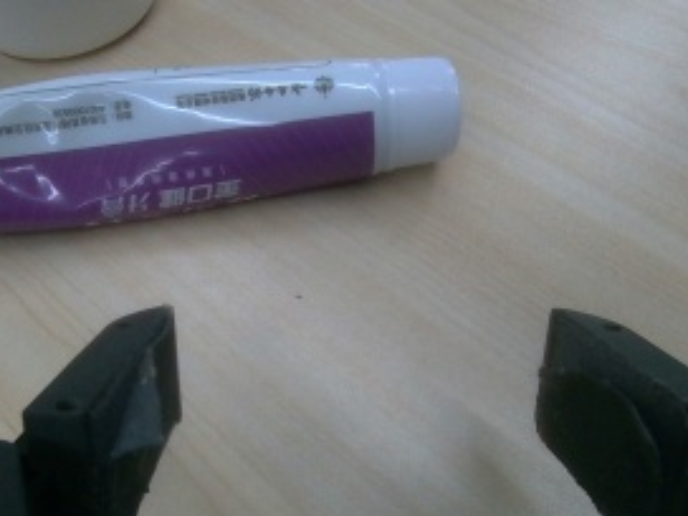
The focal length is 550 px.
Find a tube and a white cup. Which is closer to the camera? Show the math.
Tube: pixel (110, 147), depth: about 14.0 cm
White cup: pixel (31, 29), depth: about 18.6 cm
Comparison: 14.0 < 18.6
Closer to the camera: tube
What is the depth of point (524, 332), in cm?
13.9
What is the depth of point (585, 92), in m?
0.177
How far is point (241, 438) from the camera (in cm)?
13.0
